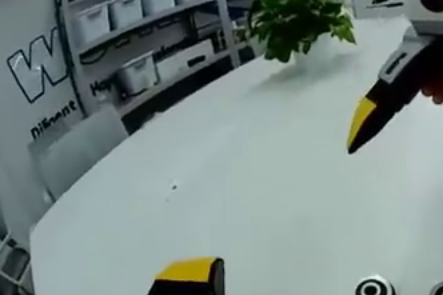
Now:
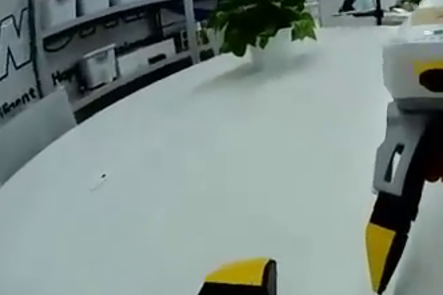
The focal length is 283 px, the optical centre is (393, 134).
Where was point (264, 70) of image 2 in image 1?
[308, 72]
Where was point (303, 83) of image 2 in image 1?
[348, 87]
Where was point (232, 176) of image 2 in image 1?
[298, 182]
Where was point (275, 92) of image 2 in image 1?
[323, 97]
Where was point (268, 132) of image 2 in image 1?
[324, 139]
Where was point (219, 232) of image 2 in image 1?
[294, 230]
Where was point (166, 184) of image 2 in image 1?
[237, 191]
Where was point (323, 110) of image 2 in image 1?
hidden
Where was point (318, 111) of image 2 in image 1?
hidden
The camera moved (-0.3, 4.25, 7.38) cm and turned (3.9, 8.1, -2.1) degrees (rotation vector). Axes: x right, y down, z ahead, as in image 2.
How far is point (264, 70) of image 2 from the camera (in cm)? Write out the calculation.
Same point in image 1: (308, 72)
Lens distortion: too large to triangulate
Depth by eye ~ 84.1 cm
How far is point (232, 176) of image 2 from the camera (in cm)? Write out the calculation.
Same point in image 1: (298, 182)
Lens distortion: too large to triangulate
Depth by eye ~ 32.8 cm
